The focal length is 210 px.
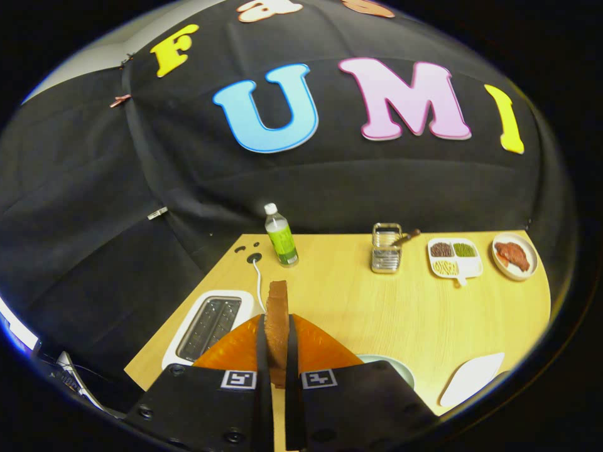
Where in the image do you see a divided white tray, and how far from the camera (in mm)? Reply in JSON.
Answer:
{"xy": [455, 258], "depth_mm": 441}

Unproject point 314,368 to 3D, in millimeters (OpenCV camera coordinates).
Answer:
(8, 76, 74)

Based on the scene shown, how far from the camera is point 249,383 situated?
0.184ft

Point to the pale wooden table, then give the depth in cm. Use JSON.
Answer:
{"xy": [374, 307], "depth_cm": 40.5}

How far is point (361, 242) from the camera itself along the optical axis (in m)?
0.646

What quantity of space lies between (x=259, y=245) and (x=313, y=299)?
36.1cm

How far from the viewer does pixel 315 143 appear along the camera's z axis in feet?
1.900

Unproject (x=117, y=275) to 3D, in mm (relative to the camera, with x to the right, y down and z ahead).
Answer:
(-709, 217, 537)

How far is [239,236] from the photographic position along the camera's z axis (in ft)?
2.944

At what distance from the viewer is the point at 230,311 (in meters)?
0.280

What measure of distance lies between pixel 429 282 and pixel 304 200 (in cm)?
49.3

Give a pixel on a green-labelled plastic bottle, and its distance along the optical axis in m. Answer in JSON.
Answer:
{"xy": [281, 235], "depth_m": 0.546}

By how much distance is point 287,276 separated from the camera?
1.850ft

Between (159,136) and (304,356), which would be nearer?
(304,356)

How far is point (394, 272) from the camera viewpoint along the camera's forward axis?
1.578 feet

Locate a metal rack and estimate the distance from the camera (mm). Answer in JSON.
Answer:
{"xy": [386, 248], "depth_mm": 481}

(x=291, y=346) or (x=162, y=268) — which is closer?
(x=291, y=346)

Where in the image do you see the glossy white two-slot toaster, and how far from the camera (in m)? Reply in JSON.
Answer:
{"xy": [208, 326], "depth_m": 0.256}

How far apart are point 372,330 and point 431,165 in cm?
54.9

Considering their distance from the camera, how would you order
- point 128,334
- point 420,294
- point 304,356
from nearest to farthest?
1. point 304,356
2. point 420,294
3. point 128,334

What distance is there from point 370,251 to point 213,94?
2.595 feet

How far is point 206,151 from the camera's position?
26.23 inches
